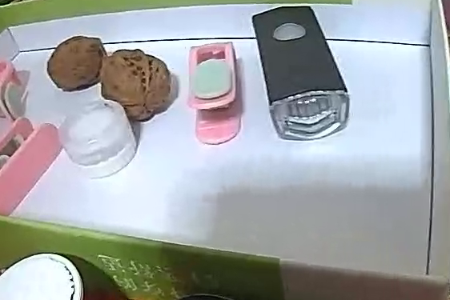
Q: Would cropping away the left half of this picture keep the walnut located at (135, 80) in view?
A: no
Q: If the pink clip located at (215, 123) and the walnut traded places, would the pink clip end up to the left or right of the walnut?
A: left
